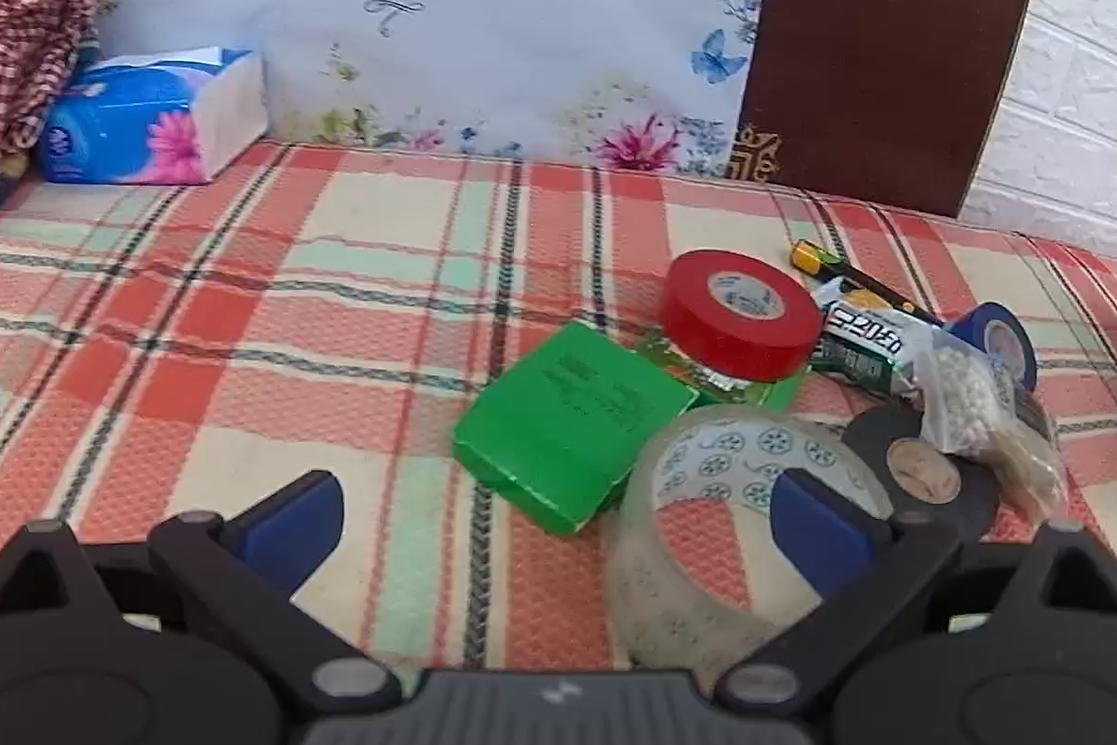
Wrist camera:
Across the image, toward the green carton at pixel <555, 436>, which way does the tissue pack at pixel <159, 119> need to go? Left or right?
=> right
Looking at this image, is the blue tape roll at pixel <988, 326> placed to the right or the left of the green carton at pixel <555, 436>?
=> right
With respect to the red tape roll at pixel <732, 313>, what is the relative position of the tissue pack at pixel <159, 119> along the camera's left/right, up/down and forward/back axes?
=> 0.304 metres to the left, 0.112 metres up and 0.059 metres forward
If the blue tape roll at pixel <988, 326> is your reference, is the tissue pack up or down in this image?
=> up
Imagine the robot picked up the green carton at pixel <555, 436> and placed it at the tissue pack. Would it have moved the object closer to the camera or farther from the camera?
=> farther
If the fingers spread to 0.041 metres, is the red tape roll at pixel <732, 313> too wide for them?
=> yes
